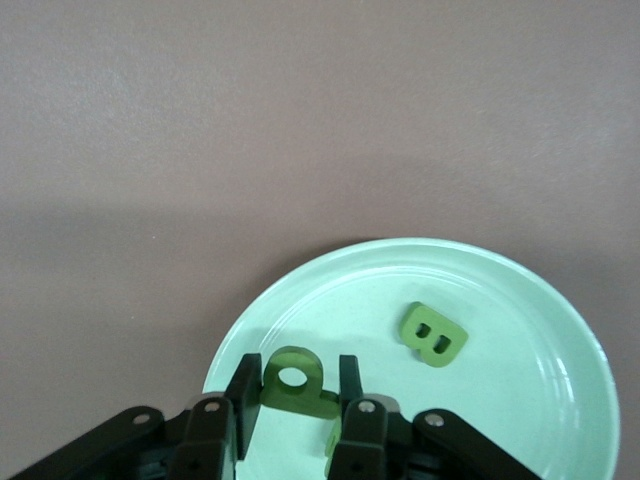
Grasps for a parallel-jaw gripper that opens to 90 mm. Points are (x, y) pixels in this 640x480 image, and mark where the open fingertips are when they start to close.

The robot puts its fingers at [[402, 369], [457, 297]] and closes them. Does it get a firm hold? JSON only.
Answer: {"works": true}

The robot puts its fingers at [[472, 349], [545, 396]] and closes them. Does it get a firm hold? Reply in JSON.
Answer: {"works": false, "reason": "misses"}

